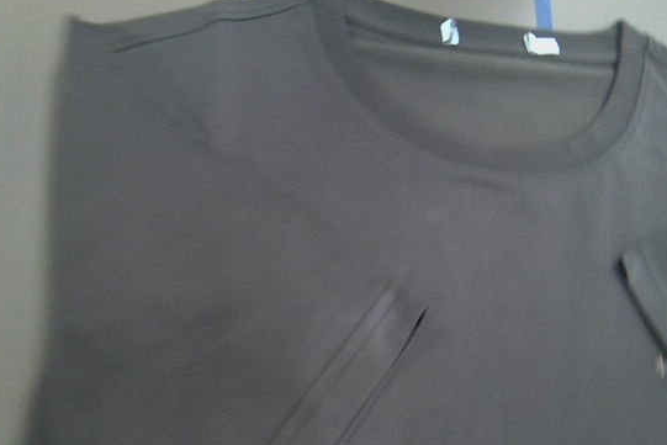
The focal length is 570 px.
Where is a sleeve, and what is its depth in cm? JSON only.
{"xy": [226, 335], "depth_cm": 25.1}
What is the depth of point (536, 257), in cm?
29.0
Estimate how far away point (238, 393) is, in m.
0.244
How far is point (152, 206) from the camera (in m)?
0.263
